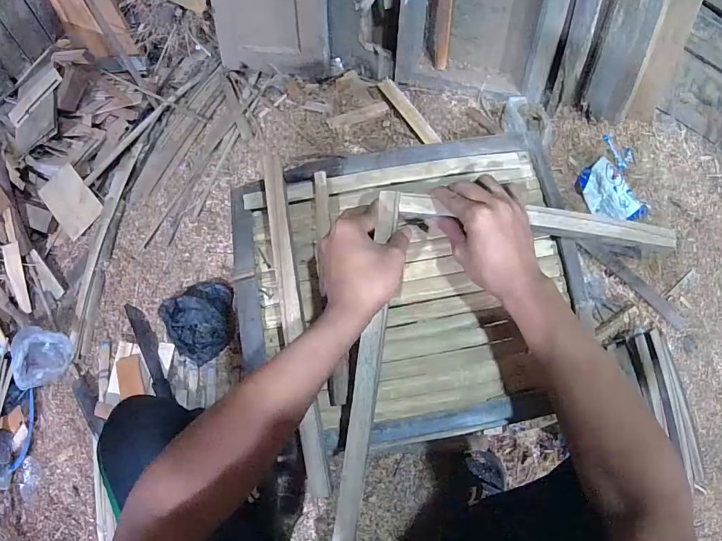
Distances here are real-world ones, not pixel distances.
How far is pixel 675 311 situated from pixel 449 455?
576mm

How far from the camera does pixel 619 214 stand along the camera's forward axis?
0.812m

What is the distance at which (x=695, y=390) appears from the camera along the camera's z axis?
0.673 metres

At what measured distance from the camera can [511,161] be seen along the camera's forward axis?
1.633ft

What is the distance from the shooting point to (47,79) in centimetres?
93.8

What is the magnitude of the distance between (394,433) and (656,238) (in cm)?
38.8

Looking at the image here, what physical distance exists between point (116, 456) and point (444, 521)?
54.8 cm

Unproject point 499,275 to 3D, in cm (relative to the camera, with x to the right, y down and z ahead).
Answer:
(13.1, 0.4, 38.7)

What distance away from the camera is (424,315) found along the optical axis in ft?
1.511

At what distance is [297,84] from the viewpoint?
102.2 cm

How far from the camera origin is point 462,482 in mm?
664

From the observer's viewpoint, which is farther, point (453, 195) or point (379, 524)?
point (379, 524)

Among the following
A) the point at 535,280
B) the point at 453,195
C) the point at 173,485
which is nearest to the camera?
the point at 173,485

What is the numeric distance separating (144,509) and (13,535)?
3.664 ft

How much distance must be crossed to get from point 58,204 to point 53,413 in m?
0.574

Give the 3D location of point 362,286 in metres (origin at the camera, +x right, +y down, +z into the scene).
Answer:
(0.002, 0.013, 0.367)

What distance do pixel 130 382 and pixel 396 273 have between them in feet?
2.255

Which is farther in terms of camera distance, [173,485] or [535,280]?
[535,280]

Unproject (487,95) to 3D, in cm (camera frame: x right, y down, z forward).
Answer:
(30.5, -42.5, 93.2)

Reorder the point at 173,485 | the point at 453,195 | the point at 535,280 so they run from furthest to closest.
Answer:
the point at 453,195 > the point at 535,280 > the point at 173,485

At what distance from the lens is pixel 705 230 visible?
76.9cm

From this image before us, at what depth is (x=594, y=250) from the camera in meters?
0.779
